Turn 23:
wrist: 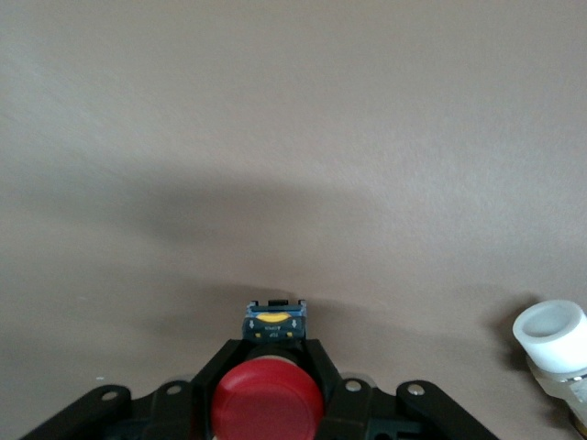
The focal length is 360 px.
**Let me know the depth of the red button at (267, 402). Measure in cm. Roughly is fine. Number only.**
12

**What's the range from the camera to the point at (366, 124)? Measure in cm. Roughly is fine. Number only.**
20

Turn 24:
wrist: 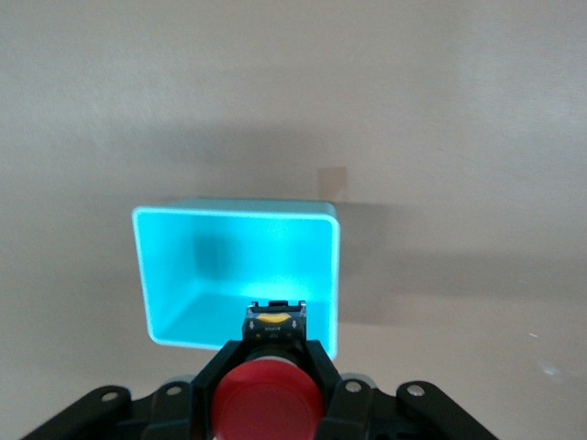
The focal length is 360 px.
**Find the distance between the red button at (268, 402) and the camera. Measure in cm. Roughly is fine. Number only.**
12

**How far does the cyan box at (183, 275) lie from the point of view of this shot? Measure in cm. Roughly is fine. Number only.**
31

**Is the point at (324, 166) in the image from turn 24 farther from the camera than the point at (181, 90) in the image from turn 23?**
Yes.

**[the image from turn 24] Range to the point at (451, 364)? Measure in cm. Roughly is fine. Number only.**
32

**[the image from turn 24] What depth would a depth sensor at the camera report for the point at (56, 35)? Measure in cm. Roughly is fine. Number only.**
29

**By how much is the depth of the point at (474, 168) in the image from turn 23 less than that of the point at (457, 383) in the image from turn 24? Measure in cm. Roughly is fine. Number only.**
12

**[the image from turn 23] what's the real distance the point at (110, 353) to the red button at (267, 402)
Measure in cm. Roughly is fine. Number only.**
15

